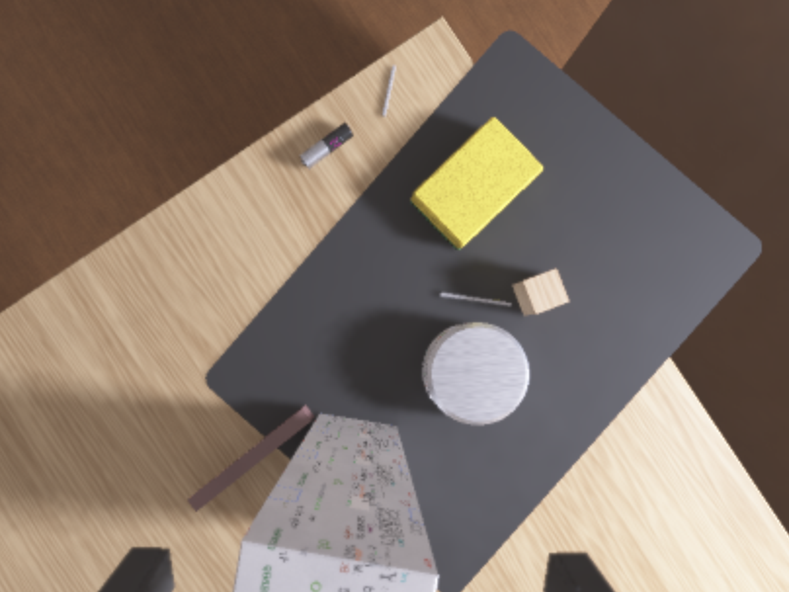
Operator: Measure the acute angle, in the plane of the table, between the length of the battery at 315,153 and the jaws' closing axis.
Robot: 37 deg
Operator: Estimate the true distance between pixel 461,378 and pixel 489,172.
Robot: 174 mm
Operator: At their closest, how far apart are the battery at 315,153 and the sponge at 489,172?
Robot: 76 mm
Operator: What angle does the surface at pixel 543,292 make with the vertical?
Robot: 90 deg
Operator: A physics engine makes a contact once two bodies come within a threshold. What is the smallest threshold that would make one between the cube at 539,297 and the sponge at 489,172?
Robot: 56 mm
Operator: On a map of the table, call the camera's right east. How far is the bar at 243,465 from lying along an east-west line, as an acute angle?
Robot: 39 deg
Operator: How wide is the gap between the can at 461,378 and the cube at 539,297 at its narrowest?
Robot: 27 mm
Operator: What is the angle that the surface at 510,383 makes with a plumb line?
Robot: 90 deg
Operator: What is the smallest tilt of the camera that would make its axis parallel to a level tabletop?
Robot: 84 deg
